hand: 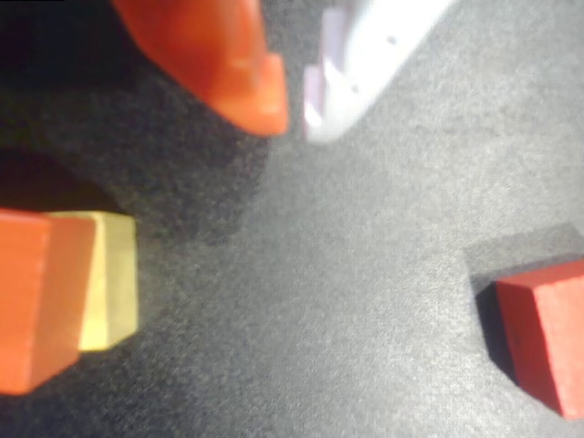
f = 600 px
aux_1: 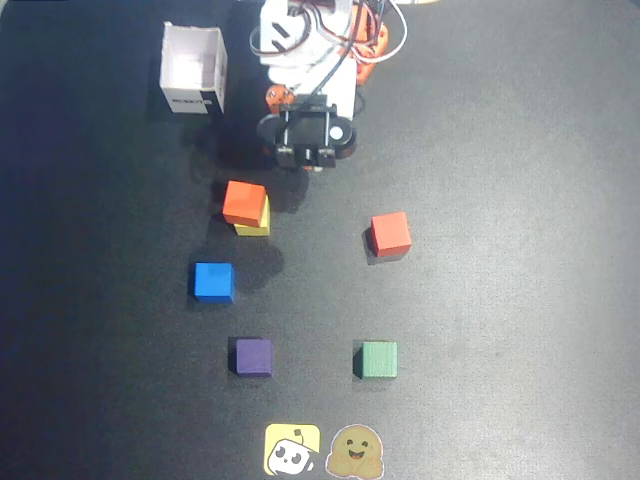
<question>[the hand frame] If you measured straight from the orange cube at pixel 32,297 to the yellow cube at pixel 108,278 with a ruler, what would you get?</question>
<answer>About 31 mm.</answer>
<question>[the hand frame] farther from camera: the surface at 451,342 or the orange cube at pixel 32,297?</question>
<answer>The surface at 451,342 is further away.</answer>
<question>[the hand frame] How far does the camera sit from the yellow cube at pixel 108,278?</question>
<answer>The yellow cube at pixel 108,278 sits about 134 mm away.</answer>
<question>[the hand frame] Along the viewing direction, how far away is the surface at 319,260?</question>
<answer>163 mm, roughly.</answer>
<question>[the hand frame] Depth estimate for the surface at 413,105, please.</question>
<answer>Roughly 166 mm.</answer>
